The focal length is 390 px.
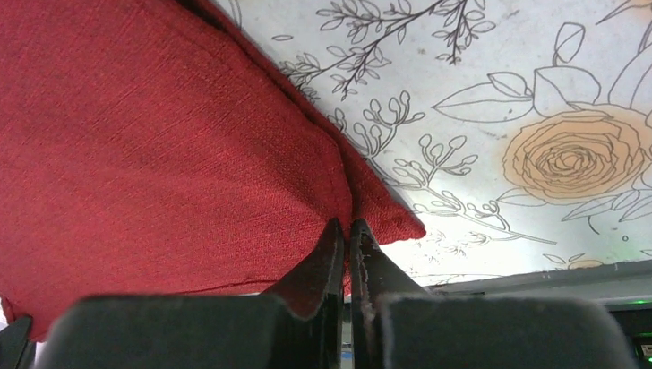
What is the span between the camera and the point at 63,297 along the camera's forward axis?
355 millimetres

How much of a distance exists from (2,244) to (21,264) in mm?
31

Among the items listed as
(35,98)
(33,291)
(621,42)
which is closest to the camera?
(621,42)

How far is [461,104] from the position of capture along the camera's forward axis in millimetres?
104

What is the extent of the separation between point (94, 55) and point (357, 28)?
8.2cm

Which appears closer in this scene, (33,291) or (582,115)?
(582,115)

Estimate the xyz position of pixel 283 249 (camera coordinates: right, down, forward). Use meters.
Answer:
(-0.019, 0.029, 0.178)

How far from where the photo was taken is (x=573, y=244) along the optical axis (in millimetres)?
140

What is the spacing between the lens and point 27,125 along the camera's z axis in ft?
0.517

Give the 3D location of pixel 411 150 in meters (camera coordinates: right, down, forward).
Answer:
(0.027, -0.011, 0.122)

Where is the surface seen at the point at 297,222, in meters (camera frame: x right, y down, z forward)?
(-0.011, 0.015, 0.157)

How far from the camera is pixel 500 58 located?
0.091 metres

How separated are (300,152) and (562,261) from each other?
0.375 ft

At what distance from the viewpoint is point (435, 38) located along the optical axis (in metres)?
0.091

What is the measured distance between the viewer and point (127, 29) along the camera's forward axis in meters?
0.109

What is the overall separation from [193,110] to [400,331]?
0.112 meters

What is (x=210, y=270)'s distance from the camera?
225 mm

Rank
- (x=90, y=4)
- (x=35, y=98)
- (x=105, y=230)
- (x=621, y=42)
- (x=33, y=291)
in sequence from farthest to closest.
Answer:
(x=33, y=291), (x=105, y=230), (x=35, y=98), (x=90, y=4), (x=621, y=42)

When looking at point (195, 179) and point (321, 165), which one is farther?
point (195, 179)

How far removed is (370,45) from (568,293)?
14.3 cm

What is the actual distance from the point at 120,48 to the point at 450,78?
0.309ft

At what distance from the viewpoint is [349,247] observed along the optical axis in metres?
0.116

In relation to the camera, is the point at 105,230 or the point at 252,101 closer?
the point at 252,101
